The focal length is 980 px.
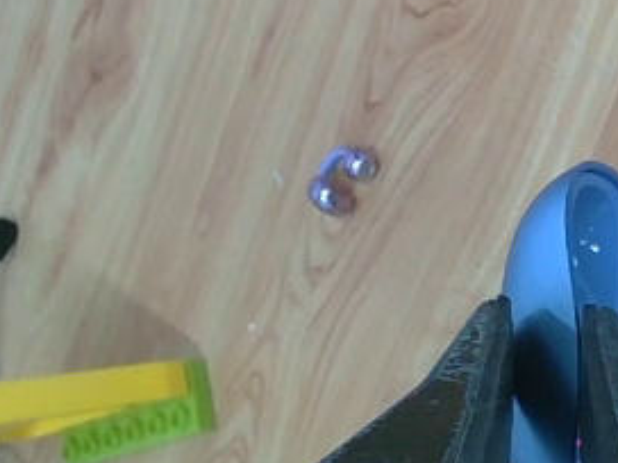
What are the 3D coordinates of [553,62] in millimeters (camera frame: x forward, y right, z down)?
(338, 85, -60)

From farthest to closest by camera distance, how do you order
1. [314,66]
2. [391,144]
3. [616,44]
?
[314,66]
[391,144]
[616,44]

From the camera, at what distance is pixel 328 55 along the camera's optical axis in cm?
41.5

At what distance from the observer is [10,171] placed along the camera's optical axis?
574mm

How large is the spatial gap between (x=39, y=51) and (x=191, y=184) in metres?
0.143

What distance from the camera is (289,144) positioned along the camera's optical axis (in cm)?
42.9

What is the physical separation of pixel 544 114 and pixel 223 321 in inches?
7.10

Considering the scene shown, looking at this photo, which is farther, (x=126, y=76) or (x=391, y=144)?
(x=126, y=76)

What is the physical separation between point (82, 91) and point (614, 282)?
426mm

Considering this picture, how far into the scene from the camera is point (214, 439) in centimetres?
45.3

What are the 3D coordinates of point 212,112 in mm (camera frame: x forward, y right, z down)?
(464, -41, -54)

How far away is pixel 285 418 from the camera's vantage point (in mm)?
423

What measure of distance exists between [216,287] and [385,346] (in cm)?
9.8

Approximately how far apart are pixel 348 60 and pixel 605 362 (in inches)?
12.19

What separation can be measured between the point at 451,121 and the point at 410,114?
0.020 metres

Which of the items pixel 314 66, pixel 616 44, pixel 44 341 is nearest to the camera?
pixel 616 44

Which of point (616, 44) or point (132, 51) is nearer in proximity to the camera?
point (616, 44)

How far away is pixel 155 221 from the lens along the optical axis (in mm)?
488

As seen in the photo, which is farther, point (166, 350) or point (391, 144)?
point (166, 350)

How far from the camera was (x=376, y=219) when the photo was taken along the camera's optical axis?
393mm

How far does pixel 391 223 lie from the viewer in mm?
388

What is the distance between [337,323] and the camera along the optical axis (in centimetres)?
40.5

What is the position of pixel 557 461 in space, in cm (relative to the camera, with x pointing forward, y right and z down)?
(13.4, 3.4, 3.2)
